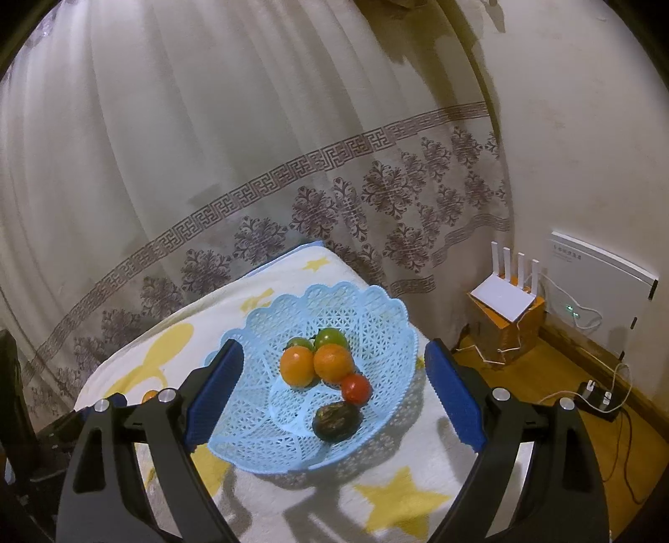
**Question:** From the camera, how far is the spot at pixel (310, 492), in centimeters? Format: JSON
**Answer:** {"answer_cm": 14.4}

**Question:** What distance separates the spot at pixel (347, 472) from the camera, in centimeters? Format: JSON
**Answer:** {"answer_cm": 15.1}

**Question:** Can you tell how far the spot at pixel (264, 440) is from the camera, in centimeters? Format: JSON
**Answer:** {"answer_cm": 18.6}

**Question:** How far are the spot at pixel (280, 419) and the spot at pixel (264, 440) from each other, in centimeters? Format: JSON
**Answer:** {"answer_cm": 3.3}

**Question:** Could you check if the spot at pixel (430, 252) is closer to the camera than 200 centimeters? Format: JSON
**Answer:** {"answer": true}

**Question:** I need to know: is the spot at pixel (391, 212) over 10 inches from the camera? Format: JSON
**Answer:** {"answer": true}

